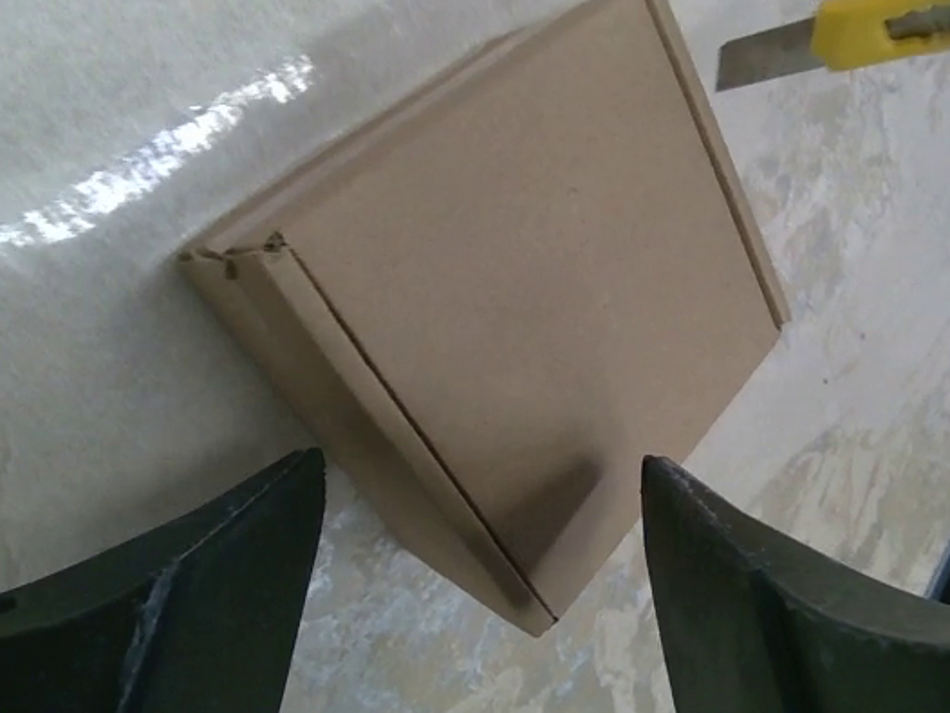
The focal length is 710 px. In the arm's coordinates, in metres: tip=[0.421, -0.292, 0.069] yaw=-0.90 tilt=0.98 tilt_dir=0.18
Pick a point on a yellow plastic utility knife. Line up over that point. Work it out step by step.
Yellow plastic utility knife: at (947, 6)
Spot straight below the gripper: (480, 466)
Error right in the picture: about 0.085 m
Error up in the picture: about 0.100 m
Picture right, in the arm's axes = (cos(yaw), sin(yaw)) = (cos(-0.90), sin(-0.90)) = (0.622, -0.783)
Picture up, in the arm's axes = (-sin(yaw), cos(yaw)) = (0.783, 0.622)
Move = error right * picture right + error up * picture up = 0.085 * (0.622, -0.783) + 0.100 * (0.783, 0.622) = (0.131, -0.004) m
Target = tip + move = (0.421, -0.292) + (0.131, -0.004) = (0.552, -0.296) m
Distance to move = sqrt(0.131^2 + (-0.004)^2) = 0.131 m
Lined up before the move (within 0.02 m)? 0.131 >= 0.02, so no
